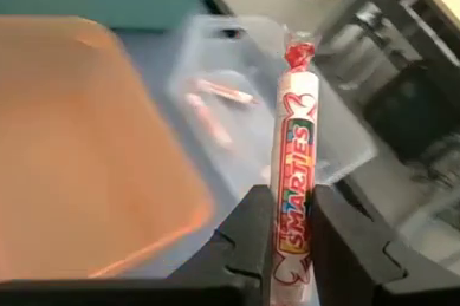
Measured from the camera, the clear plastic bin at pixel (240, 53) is forty-six centimetres away.
